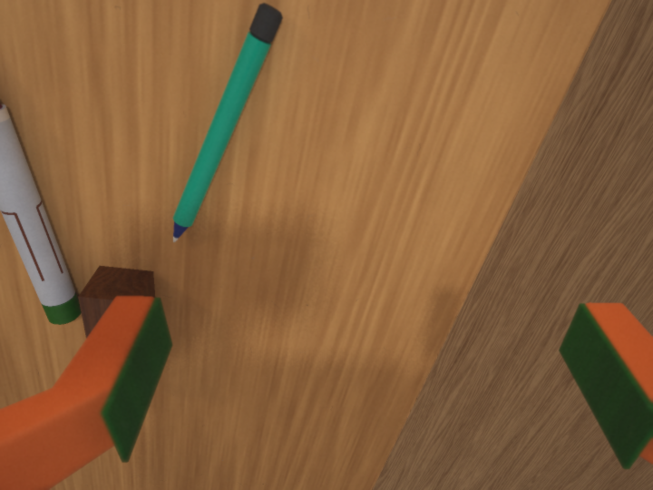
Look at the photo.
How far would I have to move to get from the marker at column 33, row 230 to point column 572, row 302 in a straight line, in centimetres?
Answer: 111.2
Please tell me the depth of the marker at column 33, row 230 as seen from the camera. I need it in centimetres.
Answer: 17.9
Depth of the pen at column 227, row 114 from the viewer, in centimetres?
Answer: 16.0
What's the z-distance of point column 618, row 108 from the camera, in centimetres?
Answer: 79.9
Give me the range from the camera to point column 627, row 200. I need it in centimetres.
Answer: 90.0
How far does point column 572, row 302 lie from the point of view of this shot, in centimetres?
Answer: 104.5
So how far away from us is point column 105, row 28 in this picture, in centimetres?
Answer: 15.2
